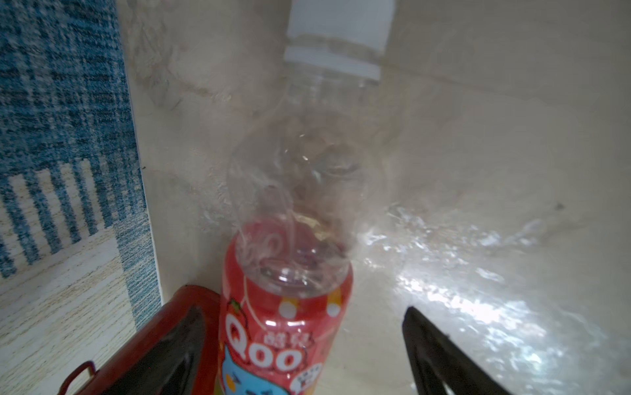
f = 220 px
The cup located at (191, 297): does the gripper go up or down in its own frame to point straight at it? It's down.
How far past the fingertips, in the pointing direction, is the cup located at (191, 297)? About 2.5 inches along the axis.
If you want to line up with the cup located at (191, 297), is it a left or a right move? Left!
